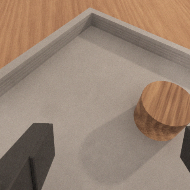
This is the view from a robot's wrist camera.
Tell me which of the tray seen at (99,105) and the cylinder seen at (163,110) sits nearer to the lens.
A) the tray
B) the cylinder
B)
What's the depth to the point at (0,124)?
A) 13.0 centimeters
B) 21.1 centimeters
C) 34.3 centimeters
A)
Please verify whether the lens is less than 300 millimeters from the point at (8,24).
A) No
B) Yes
B)
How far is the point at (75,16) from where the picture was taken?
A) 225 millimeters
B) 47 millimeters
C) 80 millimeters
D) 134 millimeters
A)
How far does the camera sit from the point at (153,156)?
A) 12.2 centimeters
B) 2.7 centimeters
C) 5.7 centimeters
A)
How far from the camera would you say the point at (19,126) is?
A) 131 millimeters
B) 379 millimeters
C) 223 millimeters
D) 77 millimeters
A)
